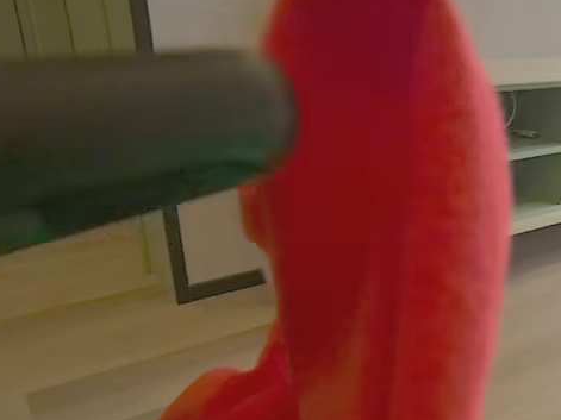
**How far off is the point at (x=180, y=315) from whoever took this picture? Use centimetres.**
136.3 cm

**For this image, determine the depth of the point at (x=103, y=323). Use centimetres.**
134.9 cm

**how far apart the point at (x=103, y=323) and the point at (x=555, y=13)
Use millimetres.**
1598 mm

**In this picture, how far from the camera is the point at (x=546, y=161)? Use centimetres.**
146.2 cm

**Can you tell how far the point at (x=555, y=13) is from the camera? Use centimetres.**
181.9 cm

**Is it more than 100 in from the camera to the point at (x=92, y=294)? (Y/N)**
N

